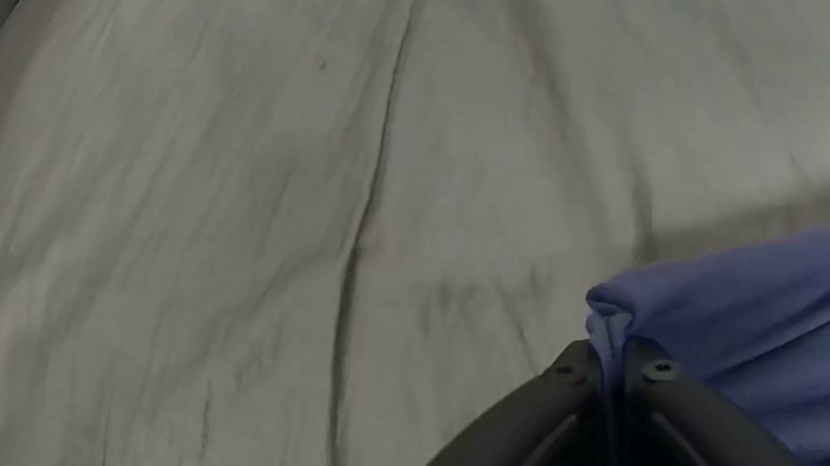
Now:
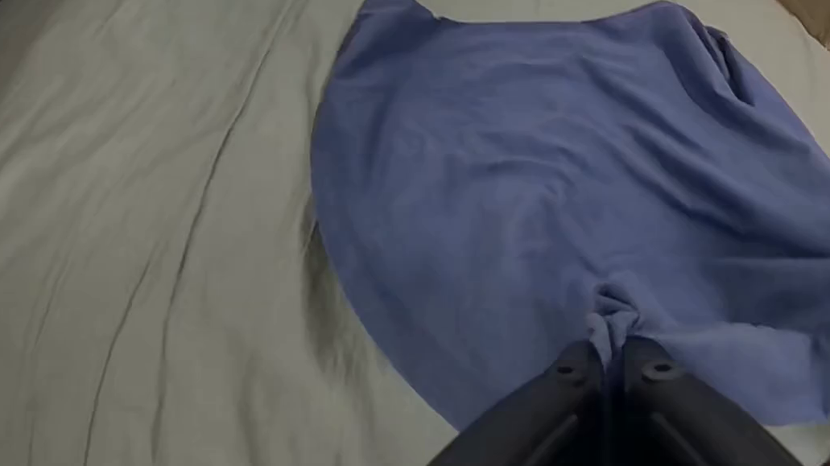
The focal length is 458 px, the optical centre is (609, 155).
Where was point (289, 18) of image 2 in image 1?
out of view
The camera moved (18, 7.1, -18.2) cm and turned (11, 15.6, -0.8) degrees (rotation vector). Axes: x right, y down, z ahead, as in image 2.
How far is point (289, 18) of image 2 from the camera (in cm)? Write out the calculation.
Match in image 1: out of view, so can't triangulate
Estimated depth ≈ 37.8 cm
